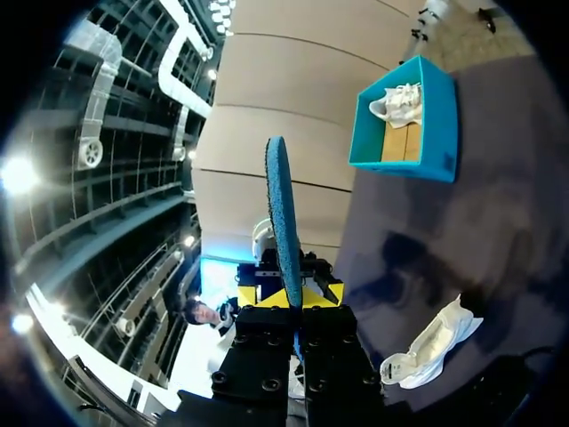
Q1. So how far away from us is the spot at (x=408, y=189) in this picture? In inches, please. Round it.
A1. 20 in

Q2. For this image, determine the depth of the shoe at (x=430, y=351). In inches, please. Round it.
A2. 10 in

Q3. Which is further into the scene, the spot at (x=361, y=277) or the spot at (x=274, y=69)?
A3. the spot at (x=274, y=69)

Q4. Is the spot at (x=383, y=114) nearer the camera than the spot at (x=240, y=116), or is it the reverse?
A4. the spot at (x=383, y=114)

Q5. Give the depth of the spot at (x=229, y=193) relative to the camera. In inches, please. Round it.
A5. 63 in

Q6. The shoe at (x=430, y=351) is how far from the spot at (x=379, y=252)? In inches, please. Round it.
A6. 16 in

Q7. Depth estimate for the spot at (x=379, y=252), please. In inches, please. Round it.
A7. 25 in

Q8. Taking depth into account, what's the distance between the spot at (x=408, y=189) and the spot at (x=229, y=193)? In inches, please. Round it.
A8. 57 in

